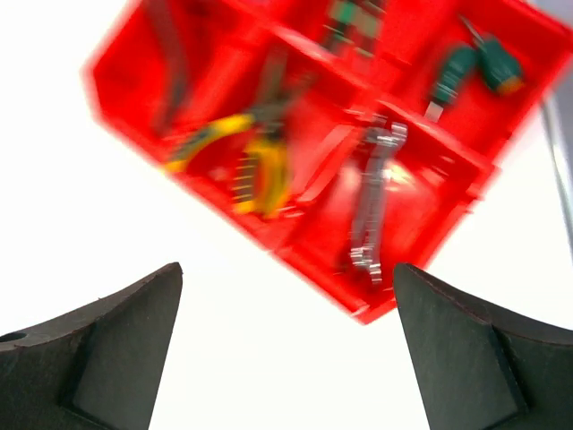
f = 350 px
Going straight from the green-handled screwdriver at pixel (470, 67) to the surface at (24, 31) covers 20 in.
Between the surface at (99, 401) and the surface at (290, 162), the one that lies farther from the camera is the surface at (290, 162).
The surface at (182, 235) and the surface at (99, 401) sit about 12 in from each other.
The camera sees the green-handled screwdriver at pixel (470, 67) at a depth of 14 in.
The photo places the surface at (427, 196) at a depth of 14 in.
